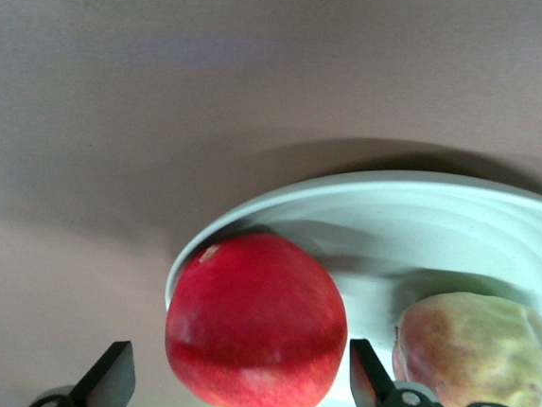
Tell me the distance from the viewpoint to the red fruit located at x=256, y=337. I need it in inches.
Maybe 5.1 in.
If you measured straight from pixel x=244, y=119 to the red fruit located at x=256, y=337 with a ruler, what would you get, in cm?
Estimated: 8.1 cm.
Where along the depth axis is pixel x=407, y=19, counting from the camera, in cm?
Estimated at 10.8 cm.
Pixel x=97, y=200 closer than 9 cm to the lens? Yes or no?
No
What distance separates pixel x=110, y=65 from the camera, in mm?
The depth is 139 mm.
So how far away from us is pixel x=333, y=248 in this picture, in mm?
Its depth is about 169 mm.
